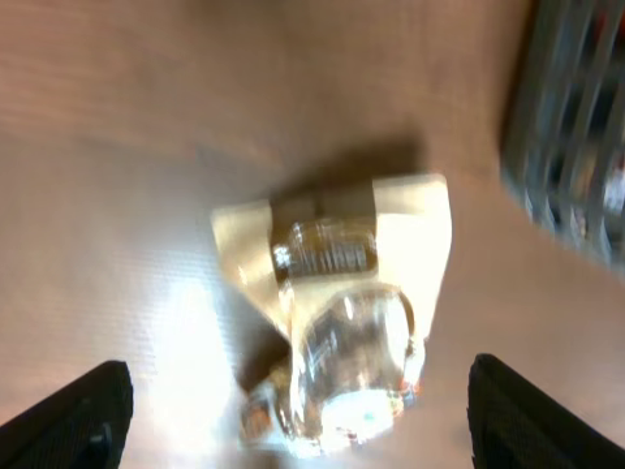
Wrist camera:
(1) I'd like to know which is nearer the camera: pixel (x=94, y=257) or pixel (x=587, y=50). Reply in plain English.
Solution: Pixel (x=587, y=50) is closer.
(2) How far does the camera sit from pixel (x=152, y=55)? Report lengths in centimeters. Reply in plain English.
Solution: The depth is 26.4 cm.
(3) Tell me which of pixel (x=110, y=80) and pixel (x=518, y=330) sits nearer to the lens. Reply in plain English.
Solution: Going with pixel (x=110, y=80).
